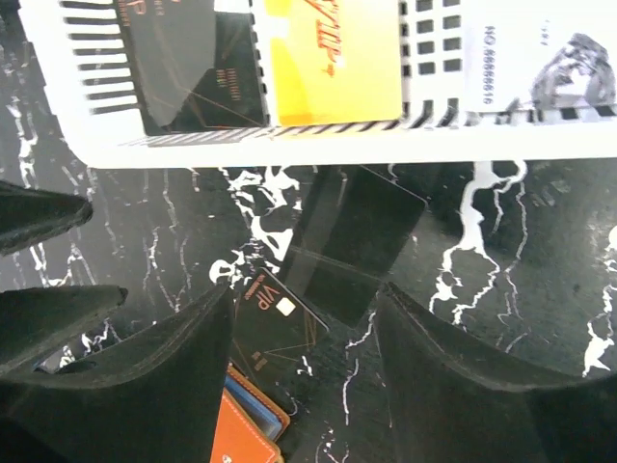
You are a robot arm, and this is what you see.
**Point (111, 69) and point (403, 111): which one is nearer to the camera?**
point (403, 111)

**In terms of distance to the camera, which is greater: point (568, 236) or point (299, 368)?**
point (299, 368)

**How far from point (288, 273) is point (299, 368)?**
around 6.7 cm

